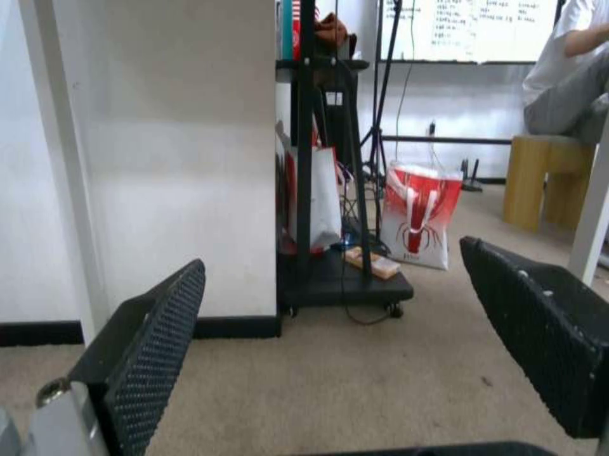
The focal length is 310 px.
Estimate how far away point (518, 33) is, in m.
2.504
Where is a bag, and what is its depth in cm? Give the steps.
Pixel: (422, 195)
Endpoints: (383, 209), (449, 220)
Apparent size = √((449 − 383)² + (220 − 209)²) = 67 px
Physical size ≈ 26.1 cm
Depth = focal length × physical size ÷ apparent size = 310 × 26.1 ÷ 67 = 120.8 cm
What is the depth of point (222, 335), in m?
0.842
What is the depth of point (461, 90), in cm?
282.9
